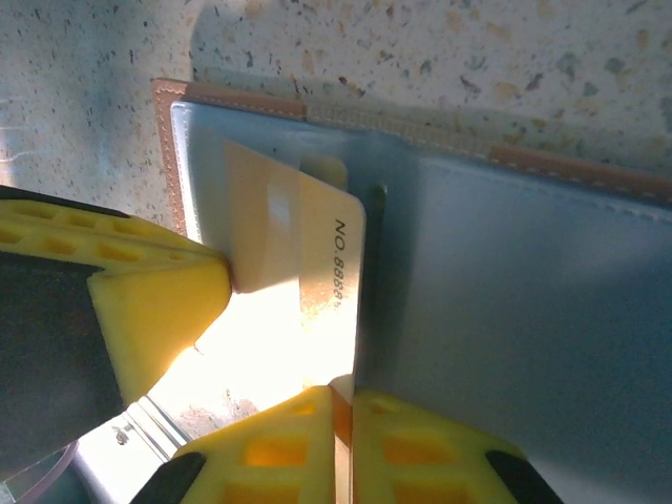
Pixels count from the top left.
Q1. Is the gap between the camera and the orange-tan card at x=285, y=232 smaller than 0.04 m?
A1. no

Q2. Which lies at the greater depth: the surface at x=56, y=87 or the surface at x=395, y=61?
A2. surface at x=56, y=87

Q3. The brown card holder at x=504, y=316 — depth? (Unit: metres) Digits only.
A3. 0.075

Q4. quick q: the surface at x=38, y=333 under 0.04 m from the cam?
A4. no

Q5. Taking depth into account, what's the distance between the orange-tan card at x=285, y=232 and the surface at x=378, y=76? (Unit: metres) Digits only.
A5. 0.041

